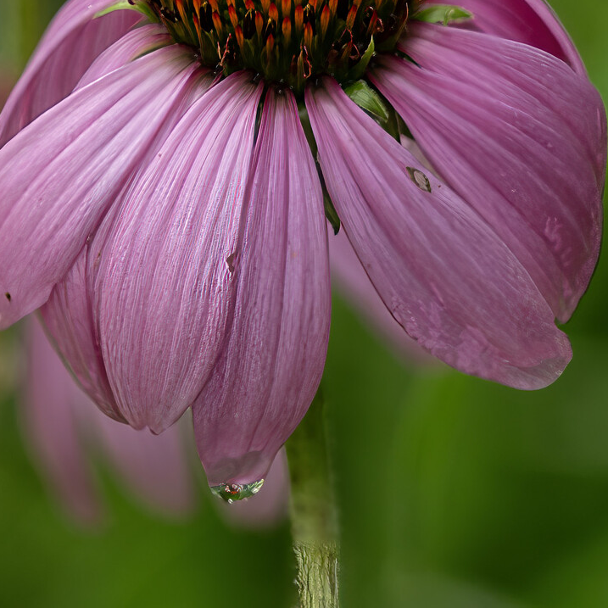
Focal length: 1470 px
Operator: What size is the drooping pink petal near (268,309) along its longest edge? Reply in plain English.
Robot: Physically, the drooping pink petal near (268,309) is about 4.0 centimeters in length.
